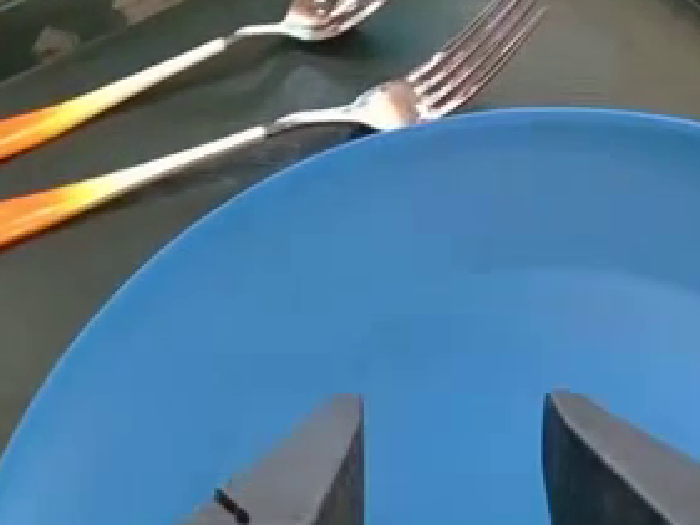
Range to the spot at column 250, row 38 (centimetres)? Tell me briefly. Answer: It's 29.9 centimetres away.
What's the straight distance from the plate at column 574, row 357 over to the spot at column 125, row 200 (centimetres)? Tell me briefly. Answer: It comes to 14.6 centimetres.
how far the spot at column 417, row 294 from the spot at column 250, row 38
Measure in centimetres. Tell me briefly. Answer: It's about 13.5 centimetres.
Give me the direct distance from the spot at column 11, row 85 to the spot at column 307, row 294. Measure in centimetres. Tell me briefly. Answer: About 15.8 centimetres, straight-line.
Using depth, how far is the spot at column 175, row 344 from the spot at column 472, row 513 (centimetres)? Tell me briefly. Answer: roughly 8.1 centimetres
Is the spot at column 11, row 85 nearer the camera than the spot at column 125, row 200, or is it the reverse? Tell me briefly. Answer: The spot at column 125, row 200.
